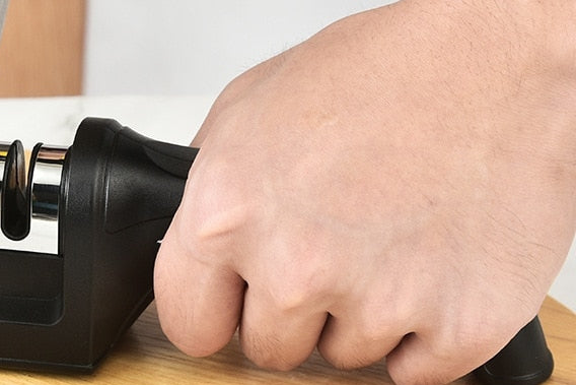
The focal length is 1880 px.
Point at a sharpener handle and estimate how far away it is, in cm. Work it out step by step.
Location: (160, 200)
Endpoints: (87, 119), (550, 375)
Apparent size = sqrt((550 - 87)^2 + (375 - 119)^2) = 529 px
Actual size: about 13.8 cm
Depth = focal length * actual size / apparent size = 1880 * 13.8 / 529 = 49.0 cm
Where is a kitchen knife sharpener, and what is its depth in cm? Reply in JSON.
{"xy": [11, 250], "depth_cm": 49.3}
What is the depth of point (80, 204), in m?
0.484
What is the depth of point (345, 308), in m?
0.469
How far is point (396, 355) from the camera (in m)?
0.489
